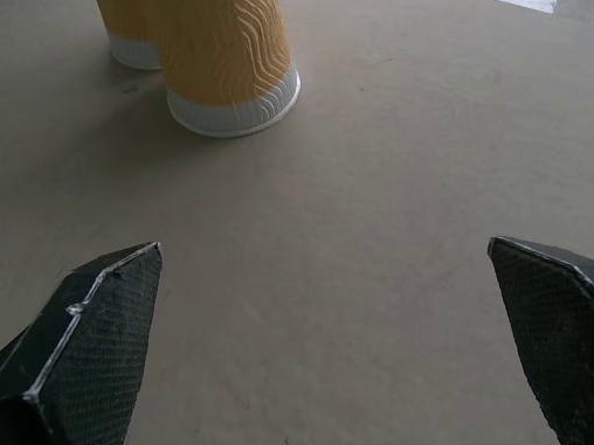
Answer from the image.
Q: What's the distance to the spot at pixel (201, 75) from the camera position?
A: 5.4 cm
B: 10.7 cm
C: 21.0 cm
A: C: 21.0 cm
Q: What distance is the spot at pixel (250, 46) from the camera at?
A: 20.6 cm
B: 11.2 cm
A: A: 20.6 cm
Q: How far away from the viewer does the spot at pixel (52, 275) sit?
A: 19.0 cm
B: 8.7 cm
C: 3.9 cm
A: A: 19.0 cm
Q: I'd like the distance from the camera to the spot at pixel (105, 56).
A: 27.2 cm
B: 17.0 cm
A: A: 27.2 cm
